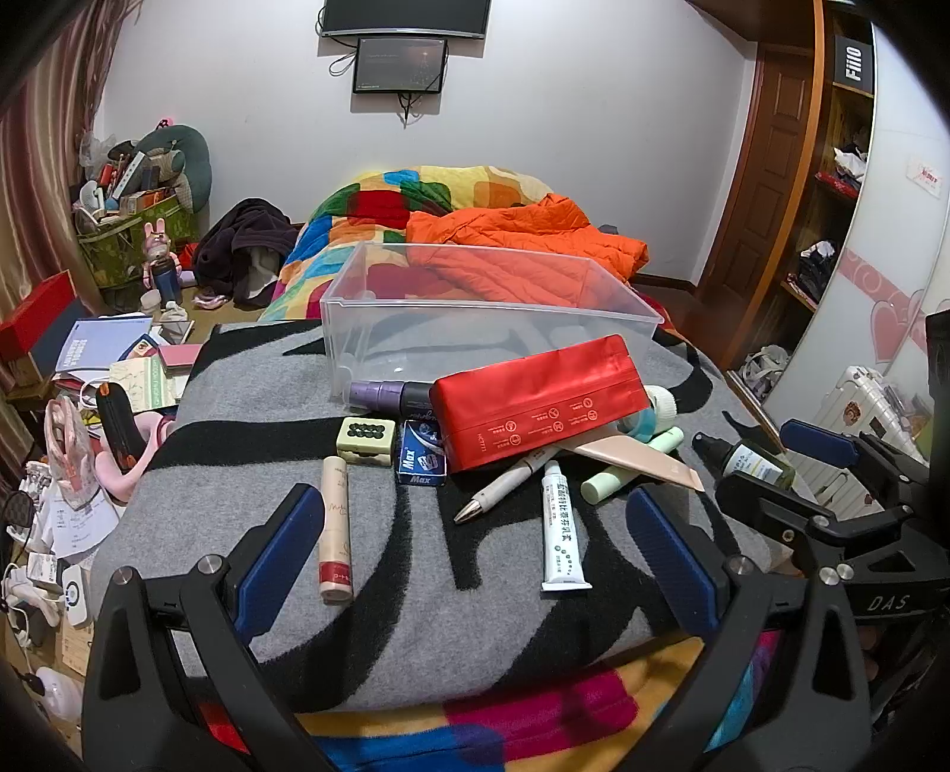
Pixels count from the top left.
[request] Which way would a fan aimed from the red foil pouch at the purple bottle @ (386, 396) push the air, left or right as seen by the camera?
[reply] Left
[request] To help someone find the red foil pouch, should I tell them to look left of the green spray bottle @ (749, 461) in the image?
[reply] Yes
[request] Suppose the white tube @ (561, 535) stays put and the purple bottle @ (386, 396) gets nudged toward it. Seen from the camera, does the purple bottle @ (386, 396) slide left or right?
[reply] Right
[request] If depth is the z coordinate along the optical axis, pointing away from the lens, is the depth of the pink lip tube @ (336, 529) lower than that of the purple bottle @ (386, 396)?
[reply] Yes
